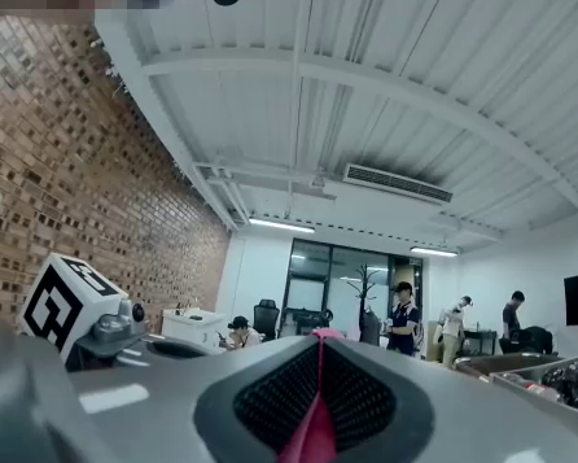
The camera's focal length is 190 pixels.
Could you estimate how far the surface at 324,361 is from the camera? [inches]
Around 3.7 in.
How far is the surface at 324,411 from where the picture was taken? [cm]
Around 8.7 cm.
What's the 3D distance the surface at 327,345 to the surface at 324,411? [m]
Around 0.043 m.
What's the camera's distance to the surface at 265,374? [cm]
Around 6.7 cm.
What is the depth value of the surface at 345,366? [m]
Around 0.080 m.
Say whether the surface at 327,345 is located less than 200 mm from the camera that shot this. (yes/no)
Yes.
